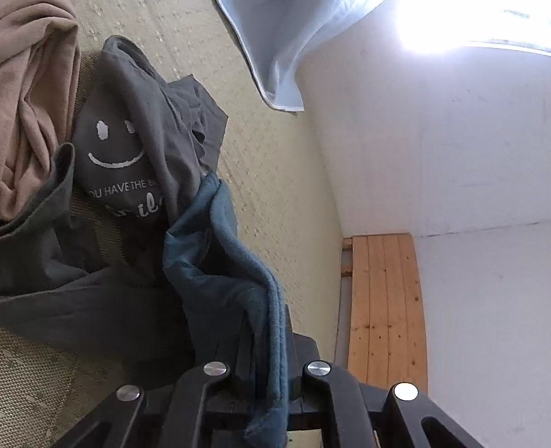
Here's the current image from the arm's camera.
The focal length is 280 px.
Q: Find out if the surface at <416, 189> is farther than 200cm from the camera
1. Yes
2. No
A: 2
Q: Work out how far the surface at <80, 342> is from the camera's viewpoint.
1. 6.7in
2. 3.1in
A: 1
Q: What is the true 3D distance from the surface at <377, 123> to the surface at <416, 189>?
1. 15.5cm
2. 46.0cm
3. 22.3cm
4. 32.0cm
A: 2
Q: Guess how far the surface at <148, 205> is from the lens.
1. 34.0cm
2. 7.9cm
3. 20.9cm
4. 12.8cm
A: 3
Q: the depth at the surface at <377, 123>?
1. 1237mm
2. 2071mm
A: 1
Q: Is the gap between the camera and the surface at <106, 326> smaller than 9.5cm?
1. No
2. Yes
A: 1
